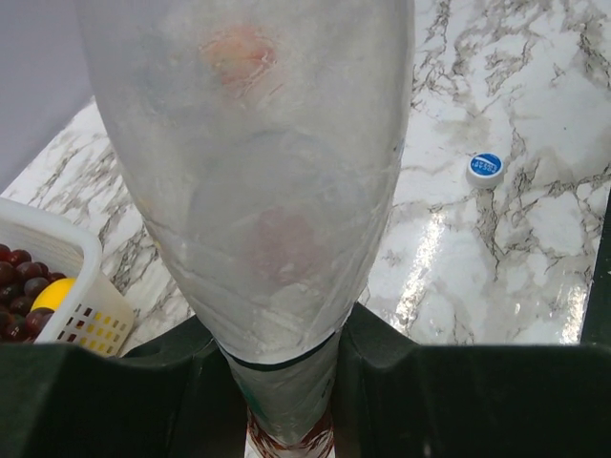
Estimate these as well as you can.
Input: Looking at this photo, is point (516, 187) or point (57, 127) farther from where the picture was taken?
Output: point (57, 127)
Input: how far apart point (103, 336) and point (341, 293)
(in millimetres) Just the number.
Output: 308
Input: I want to know how far point (467, 47) is from the camera. (in millimetres) Just the number.
Output: 426
Input: What's the camera's distance to point (161, 101) in millimetres? Just the number.
Output: 55
Input: What's farther from the viewpoint: point (341, 293) or point (103, 336)?
Output: point (103, 336)
